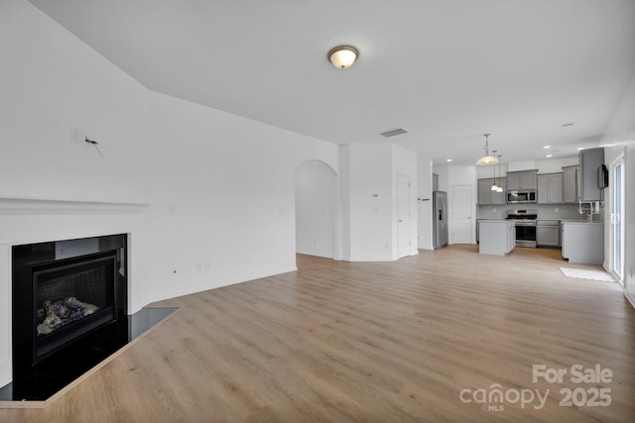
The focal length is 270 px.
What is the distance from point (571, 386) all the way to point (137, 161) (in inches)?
184

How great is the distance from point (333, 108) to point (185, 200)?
2.67 m

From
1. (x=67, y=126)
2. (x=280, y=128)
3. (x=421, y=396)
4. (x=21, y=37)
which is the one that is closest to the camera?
(x=421, y=396)

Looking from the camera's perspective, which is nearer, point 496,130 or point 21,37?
point 21,37

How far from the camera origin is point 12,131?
2047mm

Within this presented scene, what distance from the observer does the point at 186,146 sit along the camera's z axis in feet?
12.8

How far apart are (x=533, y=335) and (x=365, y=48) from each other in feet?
10.6

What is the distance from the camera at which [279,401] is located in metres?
1.71

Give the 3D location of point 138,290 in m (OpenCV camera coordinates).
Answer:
(-2.23, 0.99, 3.31)

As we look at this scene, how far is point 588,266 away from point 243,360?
726 cm

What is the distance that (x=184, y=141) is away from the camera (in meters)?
3.89

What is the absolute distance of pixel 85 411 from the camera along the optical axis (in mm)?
1630

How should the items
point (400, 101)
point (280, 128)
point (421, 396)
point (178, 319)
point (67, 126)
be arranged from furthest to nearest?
point (280, 128) → point (400, 101) → point (178, 319) → point (67, 126) → point (421, 396)

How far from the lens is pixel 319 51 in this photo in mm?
2701

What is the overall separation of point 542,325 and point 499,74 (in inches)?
113

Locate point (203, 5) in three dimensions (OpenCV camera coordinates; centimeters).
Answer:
(-90, -164, 212)

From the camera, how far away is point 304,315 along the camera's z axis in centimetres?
310

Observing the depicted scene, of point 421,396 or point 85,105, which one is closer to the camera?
point 421,396

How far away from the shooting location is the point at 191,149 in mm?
3969

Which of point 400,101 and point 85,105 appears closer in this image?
point 85,105

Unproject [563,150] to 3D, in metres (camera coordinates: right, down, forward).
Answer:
(6.73, -1.68, 7.29)

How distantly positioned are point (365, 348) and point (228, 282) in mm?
2766

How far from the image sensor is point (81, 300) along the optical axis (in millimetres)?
2727
